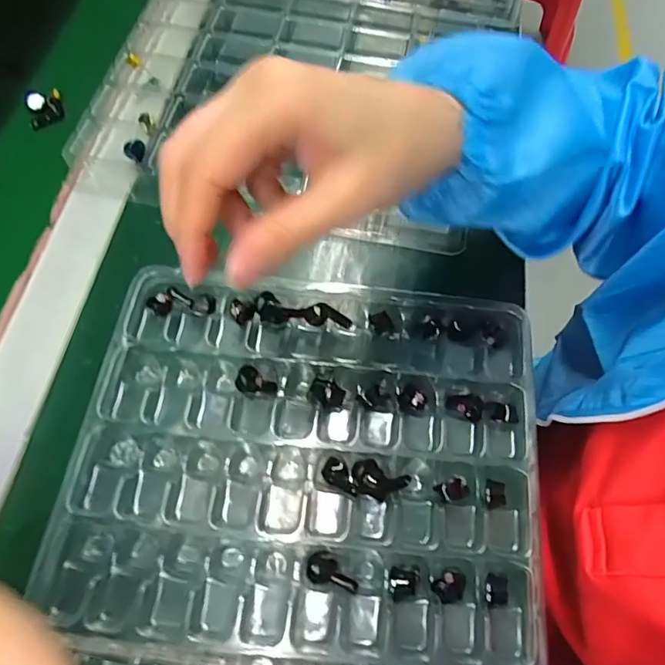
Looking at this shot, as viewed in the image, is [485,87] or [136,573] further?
[136,573]

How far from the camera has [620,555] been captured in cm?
21.7

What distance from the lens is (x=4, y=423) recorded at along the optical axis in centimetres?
32.5

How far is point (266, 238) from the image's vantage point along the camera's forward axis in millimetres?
186

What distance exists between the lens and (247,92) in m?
0.17

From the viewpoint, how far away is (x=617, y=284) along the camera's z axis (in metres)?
0.30

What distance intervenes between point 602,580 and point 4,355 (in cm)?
36.0

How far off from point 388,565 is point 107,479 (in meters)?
0.16

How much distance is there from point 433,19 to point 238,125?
391 mm

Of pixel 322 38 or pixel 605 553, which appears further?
pixel 322 38

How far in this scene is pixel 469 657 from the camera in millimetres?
246

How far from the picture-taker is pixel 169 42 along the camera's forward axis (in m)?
0.43

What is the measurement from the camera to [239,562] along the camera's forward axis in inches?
11.02

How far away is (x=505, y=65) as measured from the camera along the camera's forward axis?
0.692 ft

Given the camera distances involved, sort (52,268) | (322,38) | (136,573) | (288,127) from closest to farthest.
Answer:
1. (288,127)
2. (136,573)
3. (52,268)
4. (322,38)

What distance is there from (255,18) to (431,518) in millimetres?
443

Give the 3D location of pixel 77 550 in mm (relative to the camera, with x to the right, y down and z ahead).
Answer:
(-136, 117, 284)

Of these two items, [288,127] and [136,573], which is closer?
[288,127]

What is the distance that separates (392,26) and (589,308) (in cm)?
33.0

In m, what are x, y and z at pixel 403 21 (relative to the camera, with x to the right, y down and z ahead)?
(0.069, -0.298, 0.464)

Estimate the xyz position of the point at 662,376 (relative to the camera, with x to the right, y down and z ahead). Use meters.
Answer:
(0.158, 0.021, 0.229)

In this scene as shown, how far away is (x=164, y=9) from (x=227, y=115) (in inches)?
14.37

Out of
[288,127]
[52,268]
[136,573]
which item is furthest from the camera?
[52,268]
